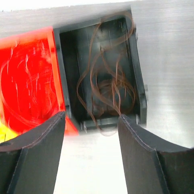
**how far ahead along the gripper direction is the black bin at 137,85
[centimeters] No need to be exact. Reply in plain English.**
Looking down the gripper's axis, the fingertips are behind the black bin at 137,85 by 7 centimeters.

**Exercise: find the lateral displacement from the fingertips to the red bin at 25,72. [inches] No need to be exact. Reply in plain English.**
The horizontal offset in the image from the tool tip to the red bin at 25,72 is 5 inches left.

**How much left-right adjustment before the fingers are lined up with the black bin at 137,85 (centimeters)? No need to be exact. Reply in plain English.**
The left/right displacement of the black bin at 137,85 relative to the tool tip is 6 centimeters right.

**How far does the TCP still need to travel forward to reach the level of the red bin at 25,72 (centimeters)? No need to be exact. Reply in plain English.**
The forward offset of the red bin at 25,72 from the gripper's fingertips along the gripper's pointing direction is 14 centimeters.

